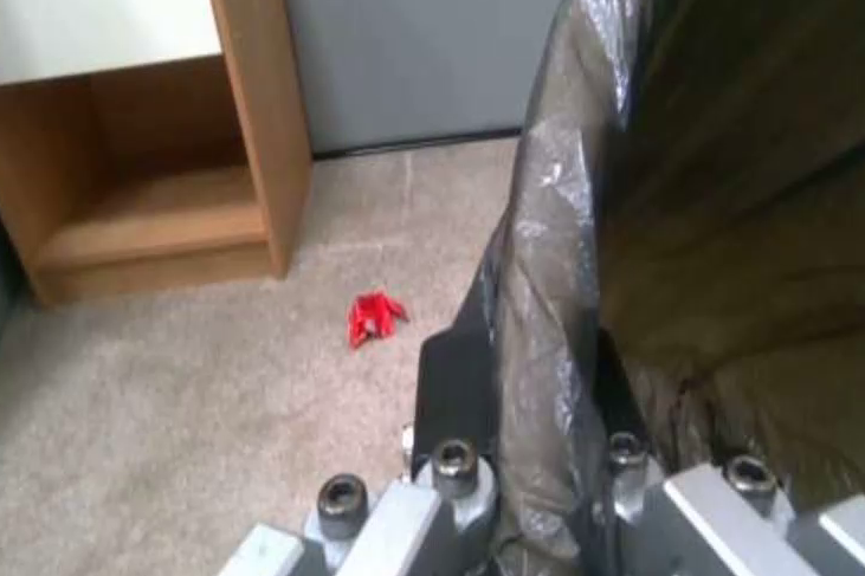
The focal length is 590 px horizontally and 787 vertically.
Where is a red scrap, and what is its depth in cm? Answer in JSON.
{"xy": [373, 312], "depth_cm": 84.8}
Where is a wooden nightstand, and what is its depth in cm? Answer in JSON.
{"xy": [101, 19], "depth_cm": 75.6}
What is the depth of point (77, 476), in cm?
71.5
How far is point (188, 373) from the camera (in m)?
0.826
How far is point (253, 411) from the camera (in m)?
0.766
